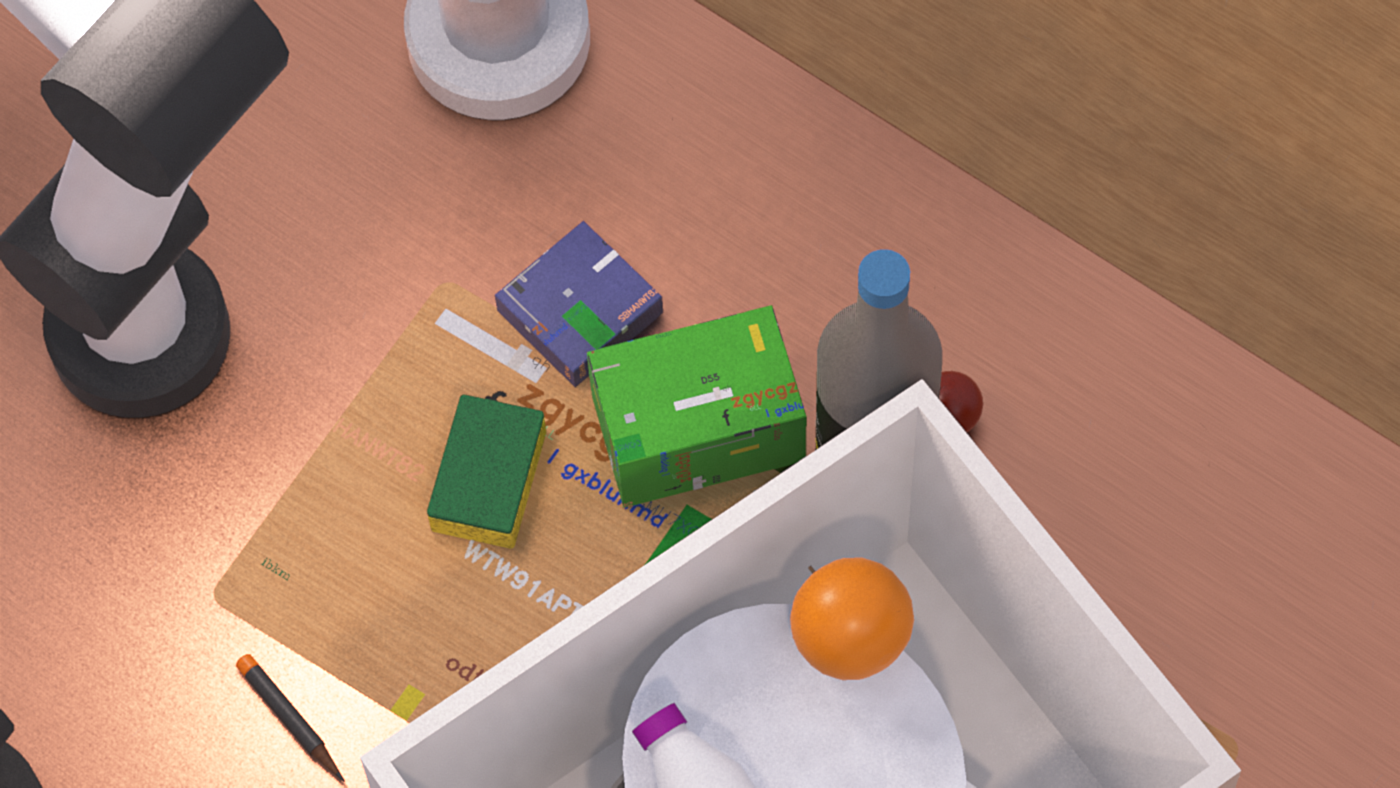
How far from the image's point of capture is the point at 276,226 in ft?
8.352

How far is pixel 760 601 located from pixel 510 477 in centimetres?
19.4

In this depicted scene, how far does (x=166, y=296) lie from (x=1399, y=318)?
4.326ft

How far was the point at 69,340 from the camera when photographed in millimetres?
2476

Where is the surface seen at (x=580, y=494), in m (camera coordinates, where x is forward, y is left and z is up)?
(2.461, 0.077, -0.065)

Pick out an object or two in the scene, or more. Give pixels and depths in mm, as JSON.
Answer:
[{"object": "marker", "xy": [286, 712], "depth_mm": 2393}]

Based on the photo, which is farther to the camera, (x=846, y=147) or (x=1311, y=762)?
(x=846, y=147)

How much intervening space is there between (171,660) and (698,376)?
382mm

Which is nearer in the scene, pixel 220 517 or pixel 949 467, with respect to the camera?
pixel 949 467

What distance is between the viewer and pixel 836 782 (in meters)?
2.244

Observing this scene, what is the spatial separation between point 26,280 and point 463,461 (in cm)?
29.9

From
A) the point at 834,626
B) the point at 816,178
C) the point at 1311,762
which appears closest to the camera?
the point at 834,626

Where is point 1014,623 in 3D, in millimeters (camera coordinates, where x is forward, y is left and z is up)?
(2332, -193, -141)

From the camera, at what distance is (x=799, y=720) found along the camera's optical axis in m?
2.256

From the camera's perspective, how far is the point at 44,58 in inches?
102.43

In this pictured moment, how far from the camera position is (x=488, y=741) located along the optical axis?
88.15 inches

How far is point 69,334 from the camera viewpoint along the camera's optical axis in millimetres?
2478

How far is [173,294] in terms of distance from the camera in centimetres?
243.7
